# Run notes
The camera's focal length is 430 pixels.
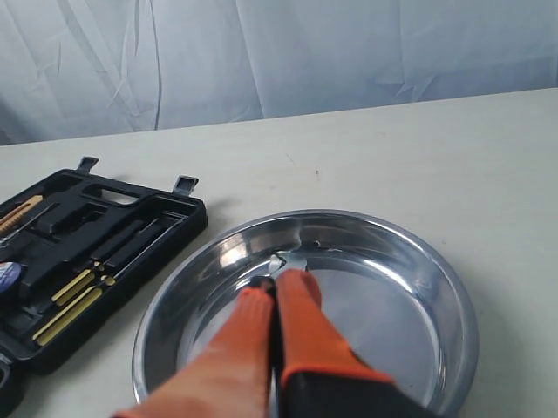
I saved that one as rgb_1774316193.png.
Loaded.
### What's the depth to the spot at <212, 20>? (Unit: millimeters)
691

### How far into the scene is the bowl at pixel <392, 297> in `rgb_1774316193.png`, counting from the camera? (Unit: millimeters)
344

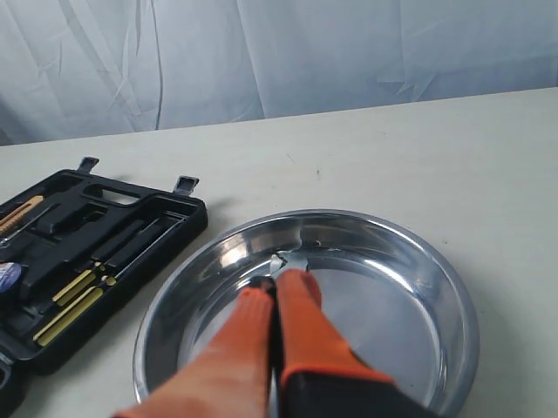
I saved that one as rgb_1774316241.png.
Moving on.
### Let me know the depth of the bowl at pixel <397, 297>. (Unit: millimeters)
343

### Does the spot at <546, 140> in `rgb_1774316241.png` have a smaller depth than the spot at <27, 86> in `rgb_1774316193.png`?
Yes

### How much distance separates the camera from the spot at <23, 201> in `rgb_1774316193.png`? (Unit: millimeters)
545

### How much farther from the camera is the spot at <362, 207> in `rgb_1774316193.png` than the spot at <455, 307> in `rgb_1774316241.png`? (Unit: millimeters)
164

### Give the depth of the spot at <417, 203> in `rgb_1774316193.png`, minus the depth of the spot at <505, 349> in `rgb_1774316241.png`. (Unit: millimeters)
148

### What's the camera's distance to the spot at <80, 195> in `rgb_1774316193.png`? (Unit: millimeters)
523

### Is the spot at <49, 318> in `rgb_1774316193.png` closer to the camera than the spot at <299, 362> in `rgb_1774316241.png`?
No

